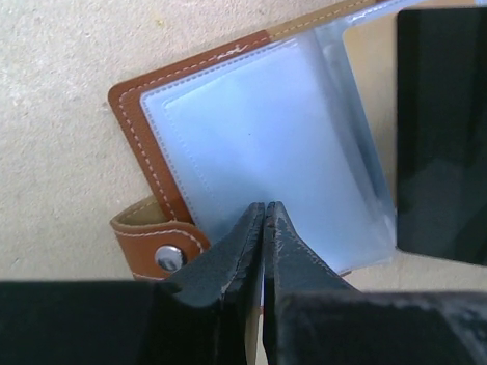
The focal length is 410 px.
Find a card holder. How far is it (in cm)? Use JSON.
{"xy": [260, 118], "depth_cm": 14.2}
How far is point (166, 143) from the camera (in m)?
0.137
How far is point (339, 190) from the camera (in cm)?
15.3
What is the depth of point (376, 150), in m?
0.152
